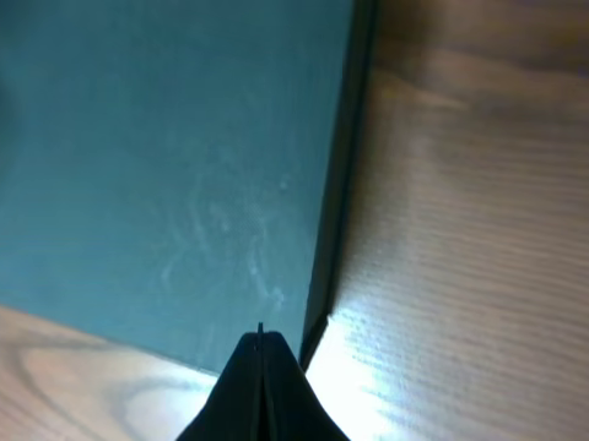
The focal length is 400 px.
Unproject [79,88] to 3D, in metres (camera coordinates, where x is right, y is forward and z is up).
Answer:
(-0.083, 0.146, 0.051)

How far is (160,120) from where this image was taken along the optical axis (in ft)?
0.459

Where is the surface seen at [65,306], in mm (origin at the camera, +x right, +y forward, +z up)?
(-96, 158, -36)

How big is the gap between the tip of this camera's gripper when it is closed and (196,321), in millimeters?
58

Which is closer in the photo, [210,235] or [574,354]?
[210,235]

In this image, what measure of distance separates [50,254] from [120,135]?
6.0cm

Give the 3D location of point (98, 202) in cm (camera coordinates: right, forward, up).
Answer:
(-7.7, 14.9, 0.7)

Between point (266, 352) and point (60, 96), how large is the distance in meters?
0.133

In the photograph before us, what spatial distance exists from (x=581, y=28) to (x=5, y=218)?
0.260 m

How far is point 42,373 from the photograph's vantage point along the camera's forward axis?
274 mm

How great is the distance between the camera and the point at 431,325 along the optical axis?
0.207 meters

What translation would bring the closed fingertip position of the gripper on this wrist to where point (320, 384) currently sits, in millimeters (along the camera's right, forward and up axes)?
(23, 129, -57)

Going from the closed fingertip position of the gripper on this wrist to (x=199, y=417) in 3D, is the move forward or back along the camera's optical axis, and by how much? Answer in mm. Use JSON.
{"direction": "back", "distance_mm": 38}

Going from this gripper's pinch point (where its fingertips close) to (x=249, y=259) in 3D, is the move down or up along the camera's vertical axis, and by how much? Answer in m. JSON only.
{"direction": "up", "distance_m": 0.021}

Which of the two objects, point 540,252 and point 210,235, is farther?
point 540,252

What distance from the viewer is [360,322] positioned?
21.5cm

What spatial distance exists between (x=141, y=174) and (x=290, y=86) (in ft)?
0.208

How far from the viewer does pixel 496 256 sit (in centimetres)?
19.6

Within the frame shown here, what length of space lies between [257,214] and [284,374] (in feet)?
0.239

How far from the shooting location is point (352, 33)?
0.411 ft

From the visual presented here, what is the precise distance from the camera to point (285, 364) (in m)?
0.074

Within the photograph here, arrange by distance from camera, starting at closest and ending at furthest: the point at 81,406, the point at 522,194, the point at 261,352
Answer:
the point at 261,352 → the point at 522,194 → the point at 81,406

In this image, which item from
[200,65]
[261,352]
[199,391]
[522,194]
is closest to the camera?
[261,352]

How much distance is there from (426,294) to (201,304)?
0.384 ft

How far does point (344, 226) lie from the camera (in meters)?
0.211

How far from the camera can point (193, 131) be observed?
13.7cm
